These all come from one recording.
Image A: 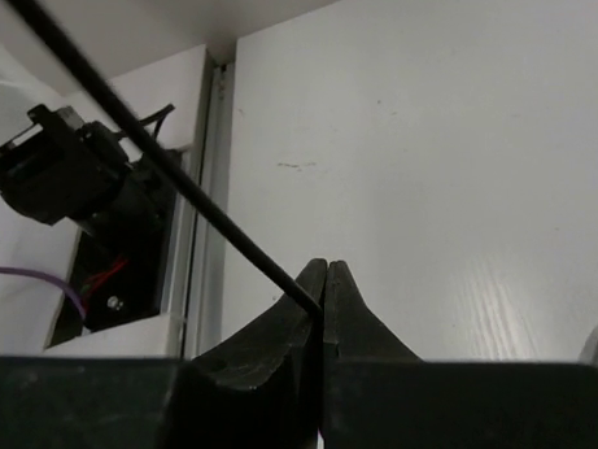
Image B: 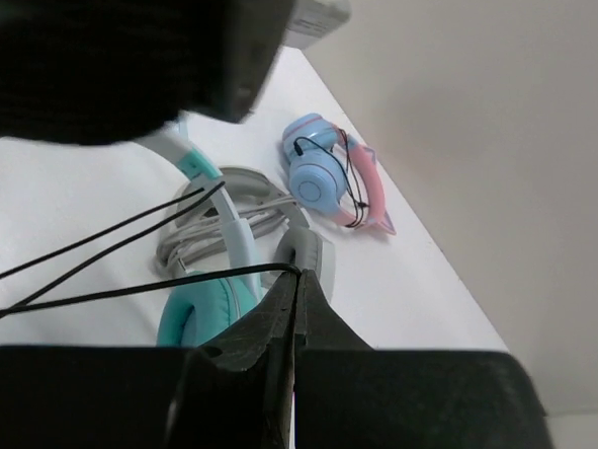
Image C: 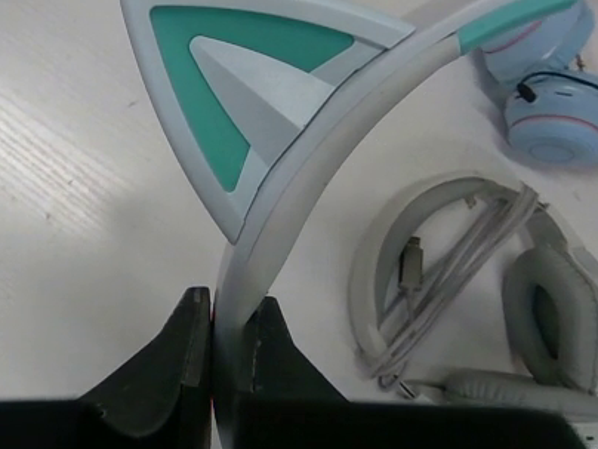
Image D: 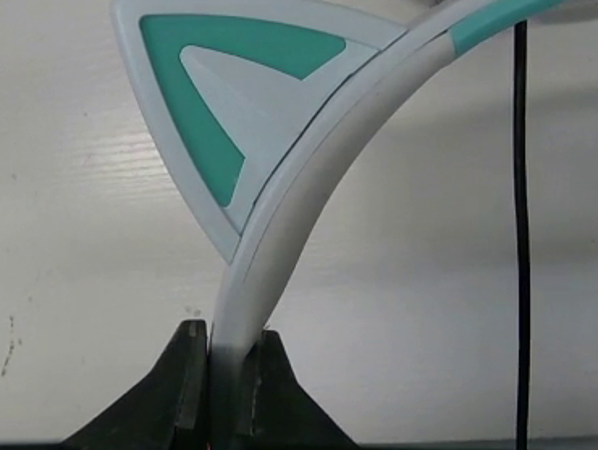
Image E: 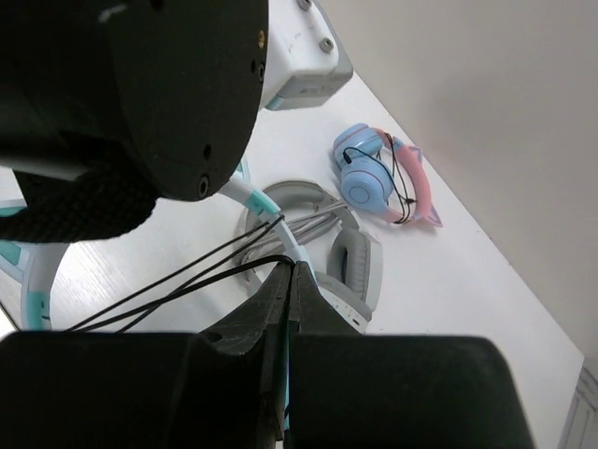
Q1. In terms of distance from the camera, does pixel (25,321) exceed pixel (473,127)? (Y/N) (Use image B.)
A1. N

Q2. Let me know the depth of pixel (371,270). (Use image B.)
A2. 61.9 cm

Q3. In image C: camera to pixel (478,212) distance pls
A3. 49.5 cm

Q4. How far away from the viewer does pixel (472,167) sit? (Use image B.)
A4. 65.6 cm

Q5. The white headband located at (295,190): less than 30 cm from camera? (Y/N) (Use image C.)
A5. Y

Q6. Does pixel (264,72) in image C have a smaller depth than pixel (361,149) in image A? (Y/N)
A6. Y

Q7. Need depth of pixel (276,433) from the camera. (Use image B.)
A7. 6.6 cm

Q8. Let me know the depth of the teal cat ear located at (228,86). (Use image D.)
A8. 11.8 cm

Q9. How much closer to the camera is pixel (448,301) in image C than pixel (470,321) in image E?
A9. 17.2 cm

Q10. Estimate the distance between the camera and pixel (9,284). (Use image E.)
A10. 36.4 cm

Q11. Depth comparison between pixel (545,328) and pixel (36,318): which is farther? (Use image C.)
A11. Pixel (545,328)

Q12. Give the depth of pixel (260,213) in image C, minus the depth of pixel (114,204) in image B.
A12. -31.1 cm

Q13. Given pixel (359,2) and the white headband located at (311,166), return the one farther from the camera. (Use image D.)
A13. Pixel (359,2)

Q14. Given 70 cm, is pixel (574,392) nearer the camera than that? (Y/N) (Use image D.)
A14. Y

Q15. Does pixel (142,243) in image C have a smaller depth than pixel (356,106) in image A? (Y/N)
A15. Y

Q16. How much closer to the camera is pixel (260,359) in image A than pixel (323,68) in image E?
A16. 6.5 cm

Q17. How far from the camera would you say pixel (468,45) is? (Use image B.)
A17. 58.1 cm

